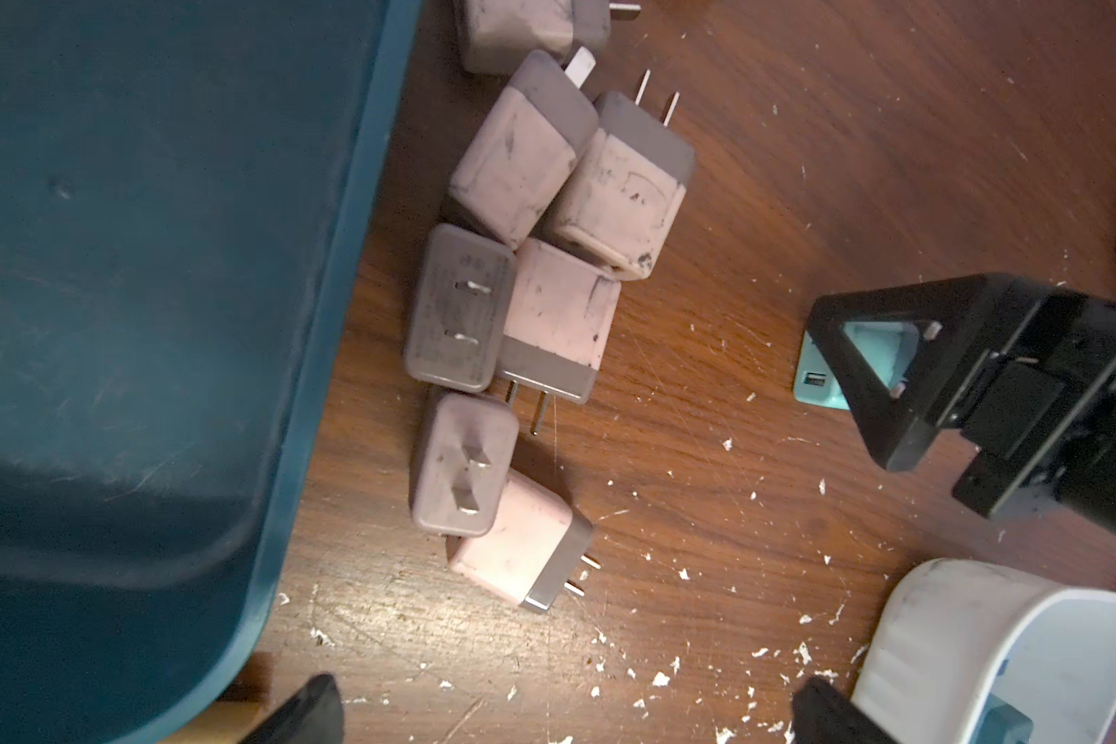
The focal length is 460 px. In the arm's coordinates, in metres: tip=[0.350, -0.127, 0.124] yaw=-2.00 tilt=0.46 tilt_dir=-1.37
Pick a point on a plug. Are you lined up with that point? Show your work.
Plug: at (527, 148)
Where the gripper would land: (493, 539)
Error right in the image ≈ 0.013 m
Error up in the image ≈ 0.111 m
Image right, in the arm's axes = (cos(yaw), sin(yaw)) = (cos(-2.00), sin(-2.00)) = (-0.416, -0.909)
Image up, in the arm's axes = (-sin(yaw), cos(yaw)) = (0.909, -0.416)
Move = error right × image right + error up × image up = 0.013 × (-0.416, -0.909) + 0.111 × (0.909, -0.416) = (0.095, -0.058) m
New position = tip + move = (0.350, -0.127) + (0.095, -0.058) = (0.445, -0.185) m
Distance to move = √(0.095² + (-0.058)²) = 0.111 m
Lined up (within 0.02 m)? 0.111 ≥ 0.02, so no
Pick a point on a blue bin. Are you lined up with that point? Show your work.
Blue bin: at (150, 134)
Where the gripper would land: (493, 539)
Error right in the image ≈ -0.088 m
Error up in the image ≈ 0.117 m
Image right, in the arm's axes = (cos(yaw), sin(yaw)) = (cos(-2.00), sin(-2.00)) = (-0.416, -0.909)
Image up, in the arm's axes = (-sin(yaw), cos(yaw)) = (0.909, -0.416)
Move = error right × image right + error up × image up = -0.088 × (-0.416, -0.909) + 0.117 × (0.909, -0.416) = (0.143, 0.031) m
New position = tip + move = (0.350, -0.127) + (0.143, 0.031) = (0.493, -0.096) m
Distance to move = √(0.143² + 0.031²) = 0.146 m
Lined up (within 0.02 m)? 0.146 ≥ 0.02, so no
